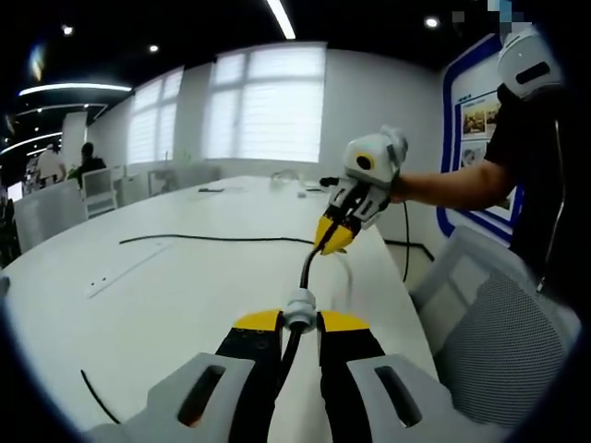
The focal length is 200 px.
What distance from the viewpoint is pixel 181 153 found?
8.788ft

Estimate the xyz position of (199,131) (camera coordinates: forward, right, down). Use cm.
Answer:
(252.7, -154.6, -143.6)

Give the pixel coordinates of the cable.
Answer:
(307, 267)

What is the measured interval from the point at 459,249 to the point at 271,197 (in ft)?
3.070

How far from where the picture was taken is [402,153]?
0.223 meters

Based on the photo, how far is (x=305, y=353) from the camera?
20.8cm

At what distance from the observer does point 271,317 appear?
0.099m

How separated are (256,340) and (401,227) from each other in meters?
2.709

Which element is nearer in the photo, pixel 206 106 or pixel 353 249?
pixel 353 249

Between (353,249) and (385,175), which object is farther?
(353,249)

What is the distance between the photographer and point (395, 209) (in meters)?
2.334

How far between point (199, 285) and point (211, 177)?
2.743 m

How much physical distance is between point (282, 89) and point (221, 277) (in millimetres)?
2649

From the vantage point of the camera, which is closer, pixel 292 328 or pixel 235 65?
pixel 292 328

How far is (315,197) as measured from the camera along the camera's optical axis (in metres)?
1.153

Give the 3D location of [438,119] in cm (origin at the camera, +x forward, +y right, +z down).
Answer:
(184.7, 186.9, -139.6)

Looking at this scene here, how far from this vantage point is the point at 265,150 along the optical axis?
8.201 feet

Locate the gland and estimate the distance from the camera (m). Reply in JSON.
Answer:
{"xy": [299, 307], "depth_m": 0.114}

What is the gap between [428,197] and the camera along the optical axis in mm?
318
